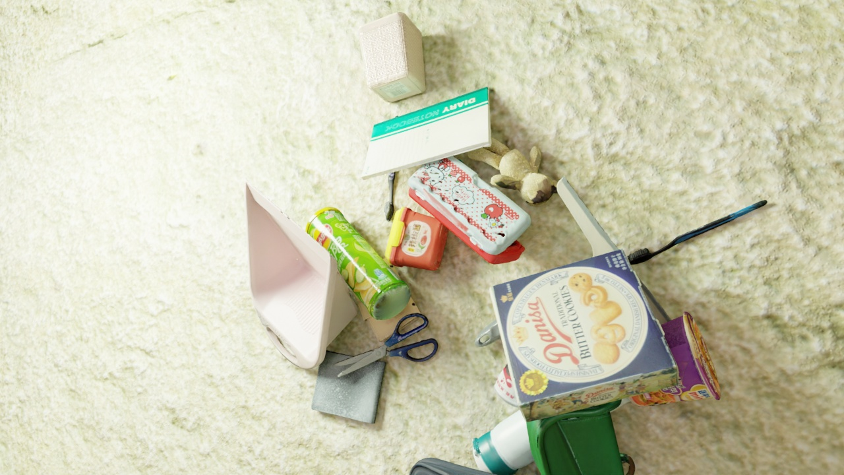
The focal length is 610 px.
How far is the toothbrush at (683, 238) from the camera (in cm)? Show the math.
Edge pixels: (628, 260), (764, 205)
True span parallel to the image plane ≈ 19.6 cm
Span in the image = √((764 - 628)² + (260 - 205)²) = 147 px
Distance from the camera = focal length · true span / span in the image = 610 · 19.6 / 147 = 81.3 cm
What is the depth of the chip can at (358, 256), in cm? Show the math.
Edge pixels: (313, 216), (400, 312)
True span parallel to the image plane ≈ 20.5 cm
Span in the image = √((400 - 313)² + (312 - 216)²) = 130 px
Distance from the camera = focal length · true span / span in the image = 610 · 20.5 / 130 = 96.2 cm
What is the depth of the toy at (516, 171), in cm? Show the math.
Edge pixels: (492, 137), (547, 200)
True span parallel to the image plane ≈ 12.6 cm
Span in the image = √((547 - 492)² + (200 - 137)²) = 84 px
Distance from the camera = focal length · true span / span in the image = 610 · 12.6 / 84 = 91.5 cm
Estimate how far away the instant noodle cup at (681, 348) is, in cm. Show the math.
Edge pixels: (683, 312), (683, 401)
True span parallel to the image plane ≈ 11.1 cm
Span in the image = 401 - 312 = 89 px
Distance from the camera = focal length · true span / span in the image = 610 · 11.1 / 89 = 76.1 cm
